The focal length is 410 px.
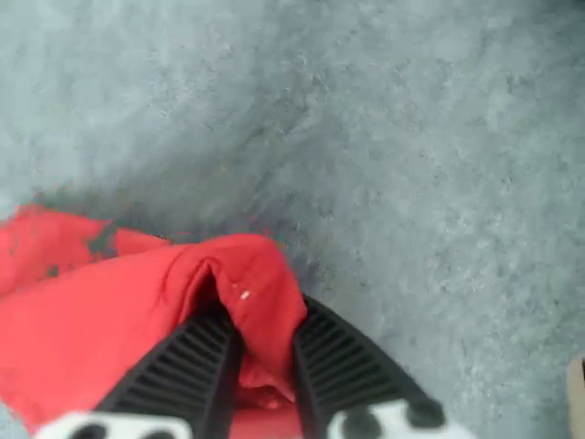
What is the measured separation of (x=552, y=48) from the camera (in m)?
0.244

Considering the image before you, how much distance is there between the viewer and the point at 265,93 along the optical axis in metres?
0.257

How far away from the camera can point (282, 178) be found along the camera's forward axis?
25.8 cm

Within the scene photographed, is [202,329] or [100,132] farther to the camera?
[100,132]

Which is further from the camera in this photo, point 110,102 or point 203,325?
point 110,102

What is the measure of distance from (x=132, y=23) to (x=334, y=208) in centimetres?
17.3

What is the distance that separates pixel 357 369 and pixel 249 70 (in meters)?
0.212

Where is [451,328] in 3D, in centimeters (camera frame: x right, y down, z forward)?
(9.8, 6.6, 25.3)

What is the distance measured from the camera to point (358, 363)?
9.3cm

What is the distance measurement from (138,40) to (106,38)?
0.069 feet

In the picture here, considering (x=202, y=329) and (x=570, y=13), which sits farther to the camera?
(x=570, y=13)

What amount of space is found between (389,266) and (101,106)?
0.208 m

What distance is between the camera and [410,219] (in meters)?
0.253

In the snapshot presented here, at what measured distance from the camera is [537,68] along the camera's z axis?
245mm

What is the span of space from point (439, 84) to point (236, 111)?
125mm

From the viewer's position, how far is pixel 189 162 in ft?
0.859

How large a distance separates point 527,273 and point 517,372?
6.0cm

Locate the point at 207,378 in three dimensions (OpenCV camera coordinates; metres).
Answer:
(-0.018, 0.035, 0.091)

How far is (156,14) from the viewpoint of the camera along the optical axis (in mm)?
260

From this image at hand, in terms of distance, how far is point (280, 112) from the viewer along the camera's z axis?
0.257 m

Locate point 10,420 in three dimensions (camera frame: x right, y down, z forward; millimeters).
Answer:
(-188, 134, 274)
